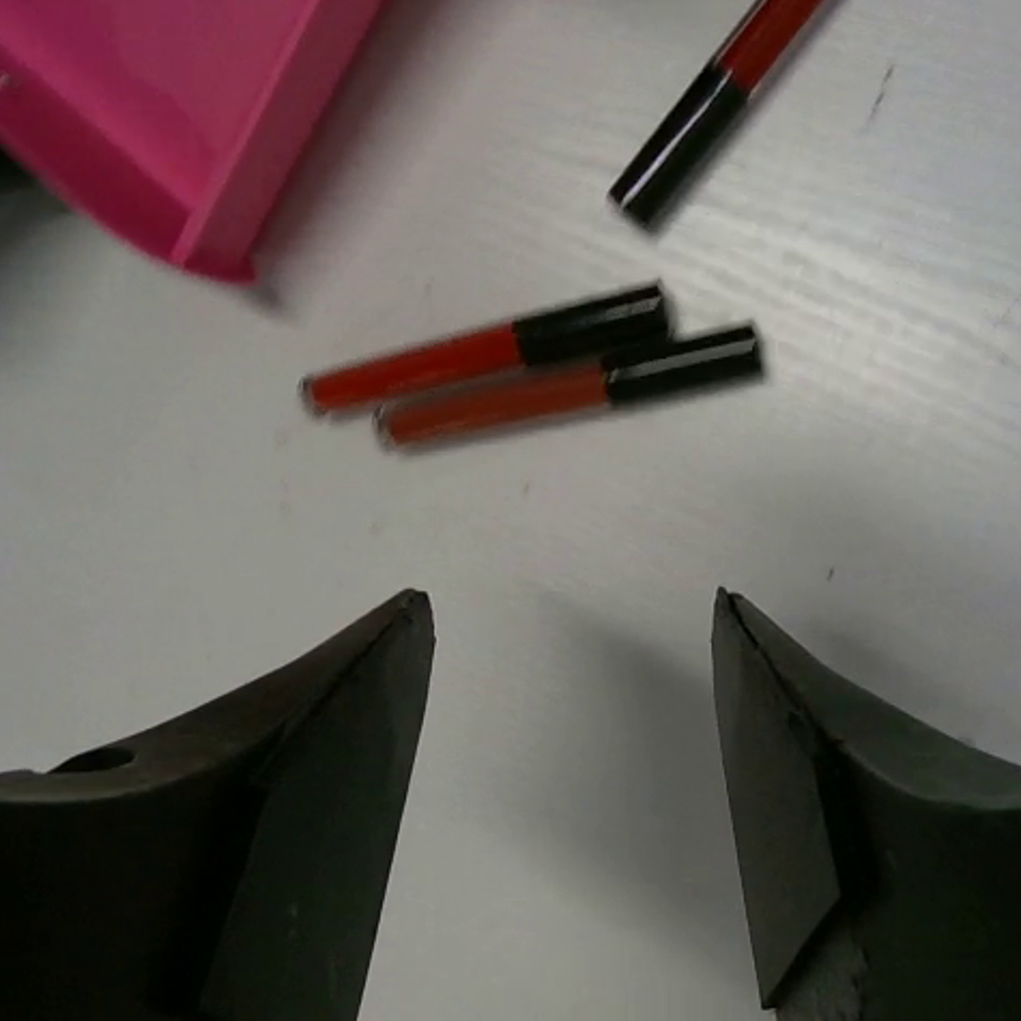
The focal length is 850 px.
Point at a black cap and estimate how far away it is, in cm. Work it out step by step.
Position in the image: (714, 102)
Edge pixels: (628, 215), (731, 80)
Size in pixels = sqrt((731 - 628)^2 + (215 - 80)^2) = 170 px
True size ≈ 3.8 cm
Depth = focal length * true size / size in pixels = 850 * 3.8 / 170 = 19.0 cm
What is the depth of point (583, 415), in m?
0.22
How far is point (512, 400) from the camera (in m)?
0.22
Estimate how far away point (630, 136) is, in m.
0.21
